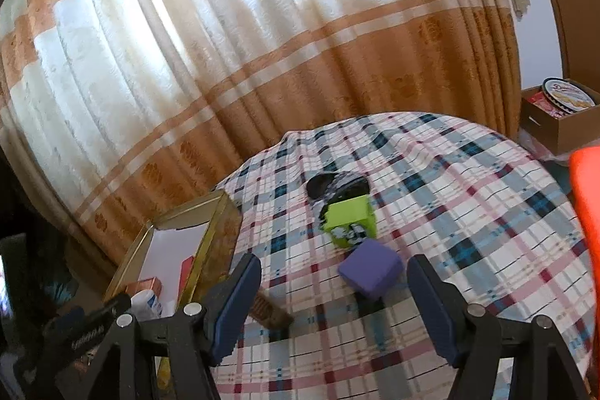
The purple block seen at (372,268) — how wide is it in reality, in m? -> Roughly 0.041 m.
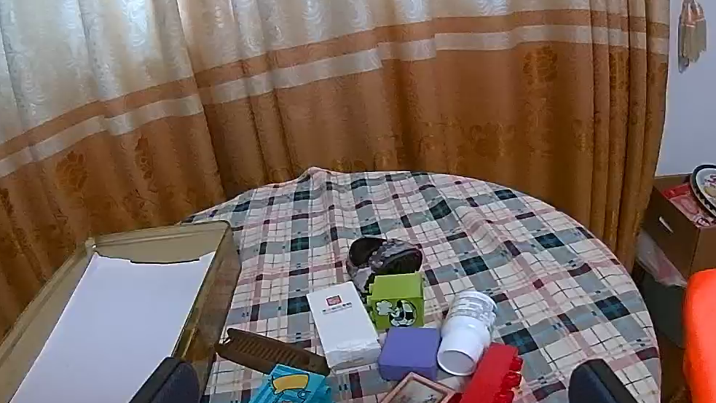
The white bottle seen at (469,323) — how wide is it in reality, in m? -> Roughly 0.035 m.
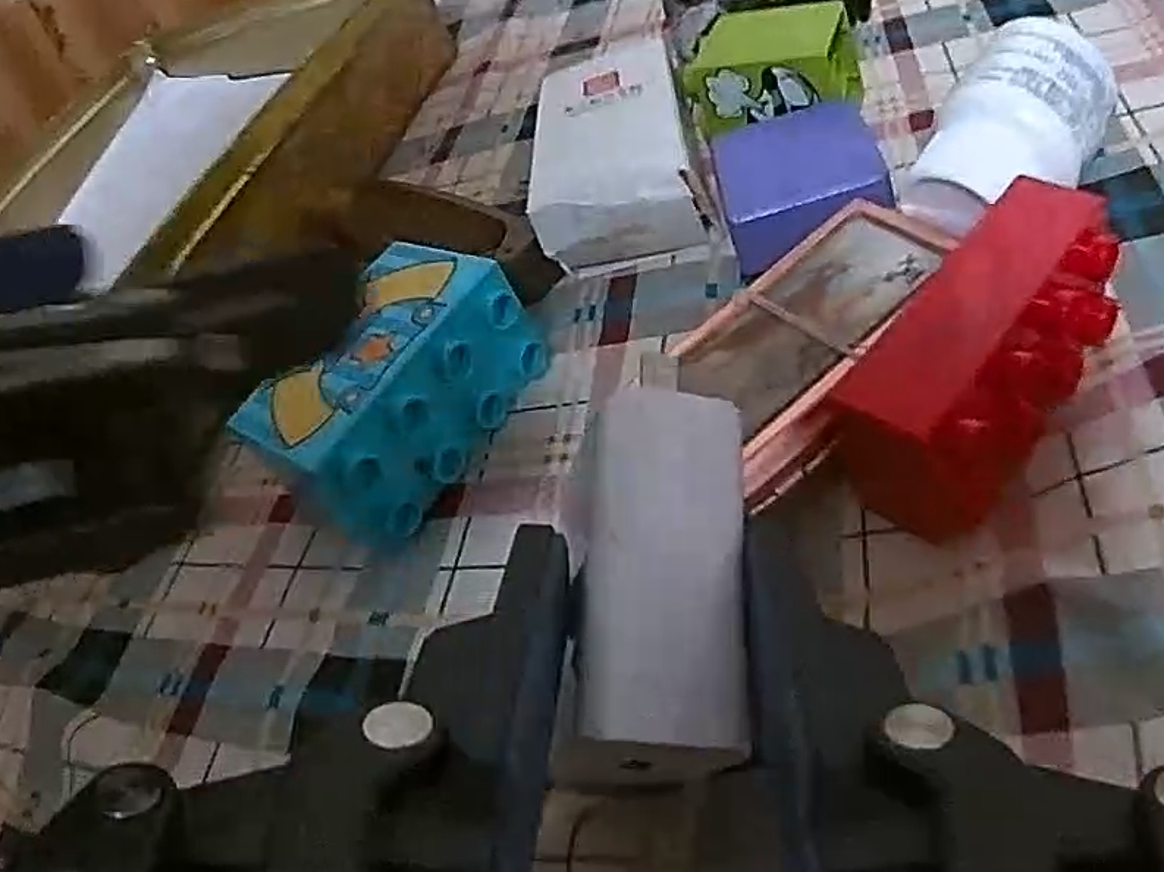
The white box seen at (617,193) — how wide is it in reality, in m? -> Roughly 0.041 m.
